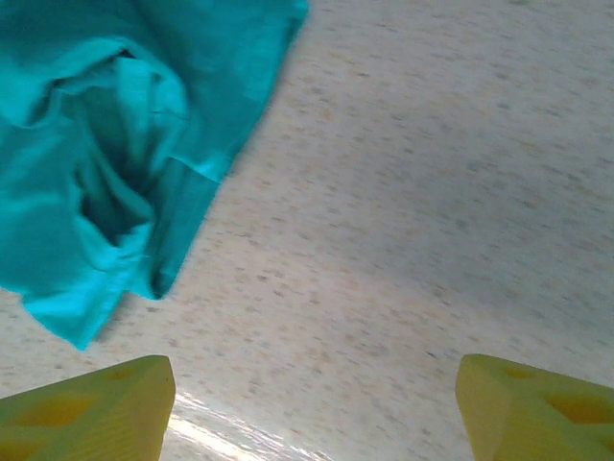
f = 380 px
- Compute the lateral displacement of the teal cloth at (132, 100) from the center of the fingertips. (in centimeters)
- 10.0 centimeters to the left.
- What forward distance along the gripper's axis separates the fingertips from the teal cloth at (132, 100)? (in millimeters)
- Approximately 150 millimeters.
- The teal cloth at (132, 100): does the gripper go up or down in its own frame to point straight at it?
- Up.
